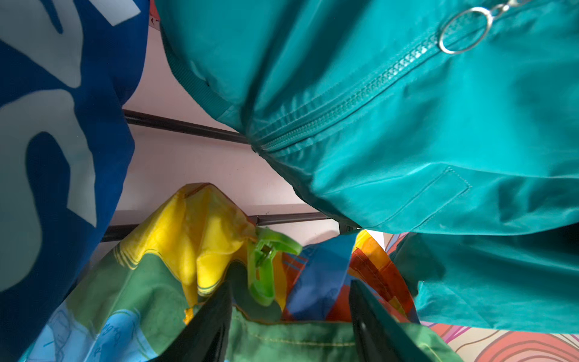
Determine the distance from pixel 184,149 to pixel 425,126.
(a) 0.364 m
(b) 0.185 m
a
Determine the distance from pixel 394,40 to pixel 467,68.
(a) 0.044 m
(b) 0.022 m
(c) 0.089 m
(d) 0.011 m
a
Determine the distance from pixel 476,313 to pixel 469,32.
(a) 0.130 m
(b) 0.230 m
b
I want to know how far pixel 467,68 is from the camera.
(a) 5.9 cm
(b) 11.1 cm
b
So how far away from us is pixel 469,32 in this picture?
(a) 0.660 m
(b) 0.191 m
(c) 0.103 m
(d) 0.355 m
c
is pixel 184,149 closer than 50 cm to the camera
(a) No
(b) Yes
b
